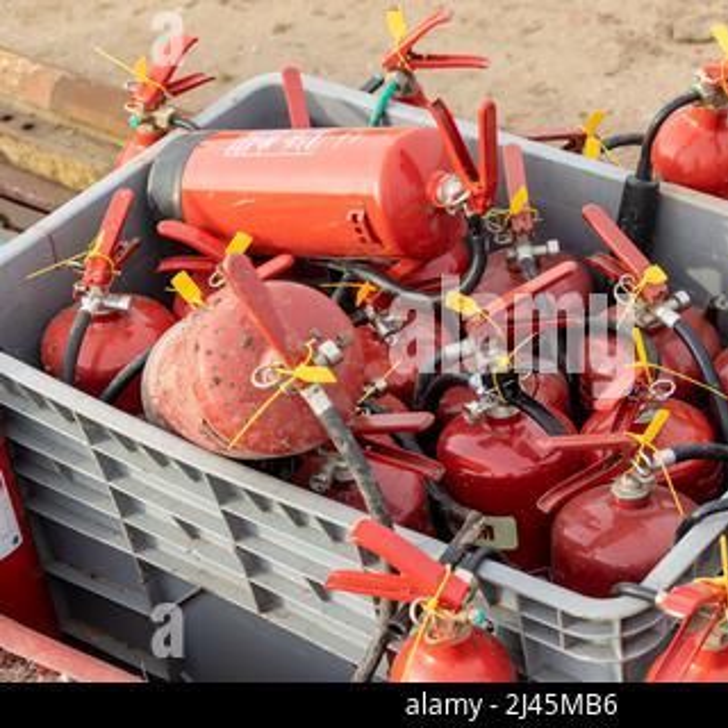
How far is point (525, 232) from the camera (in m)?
2.05
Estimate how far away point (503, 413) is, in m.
1.74
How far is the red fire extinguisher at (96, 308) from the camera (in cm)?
191.4
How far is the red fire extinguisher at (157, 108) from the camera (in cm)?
220.7
